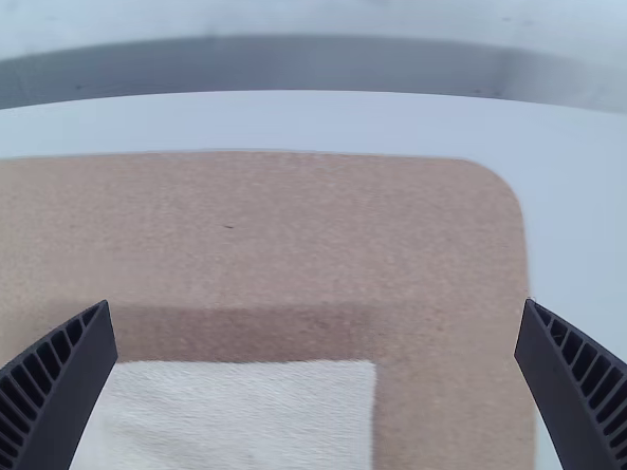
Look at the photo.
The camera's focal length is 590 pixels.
Input: the depth at the point at (367, 431)?
Output: 290 mm.
Input: From the camera, how far is the point at (226, 266)?
Output: 329 mm.
Input: Can you tell how far the point at (245, 268) is from the camera?
Output: 329 mm.
Input: What is the depth value of the point at (140, 13)?
Output: 639 mm.
Input: I'm trying to figure out if the point at (407, 467) or the point at (582, 13) is closer to the camera. Which?
Output: The point at (407, 467).
Input: What distance is the point at (401, 3) from the camera at?
Output: 636 mm.
